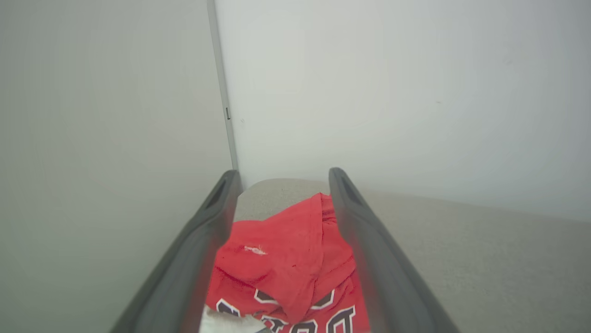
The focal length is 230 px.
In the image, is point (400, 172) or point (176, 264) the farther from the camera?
point (400, 172)

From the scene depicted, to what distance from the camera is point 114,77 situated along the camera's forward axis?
0.389 meters

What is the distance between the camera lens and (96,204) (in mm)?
384

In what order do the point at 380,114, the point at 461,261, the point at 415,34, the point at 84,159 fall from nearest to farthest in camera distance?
the point at 461,261
the point at 84,159
the point at 415,34
the point at 380,114

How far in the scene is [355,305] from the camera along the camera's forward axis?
223mm

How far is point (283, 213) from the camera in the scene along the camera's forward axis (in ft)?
1.089

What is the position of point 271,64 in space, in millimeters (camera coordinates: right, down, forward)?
(-61, -256, 612)

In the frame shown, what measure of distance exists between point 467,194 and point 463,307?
413 mm

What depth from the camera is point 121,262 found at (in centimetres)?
43.3

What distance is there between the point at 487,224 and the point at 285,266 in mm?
349

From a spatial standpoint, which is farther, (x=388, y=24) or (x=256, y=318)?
(x=388, y=24)

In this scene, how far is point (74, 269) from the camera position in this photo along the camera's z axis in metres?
0.357

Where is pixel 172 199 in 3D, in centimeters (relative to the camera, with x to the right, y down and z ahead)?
(-28.8, 9.4, 53.9)

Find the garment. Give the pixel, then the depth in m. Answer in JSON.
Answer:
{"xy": [282, 259], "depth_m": 0.252}

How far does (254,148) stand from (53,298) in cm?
54.2

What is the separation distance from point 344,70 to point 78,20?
0.509 meters

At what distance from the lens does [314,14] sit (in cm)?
53.1

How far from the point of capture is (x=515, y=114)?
0.464 meters
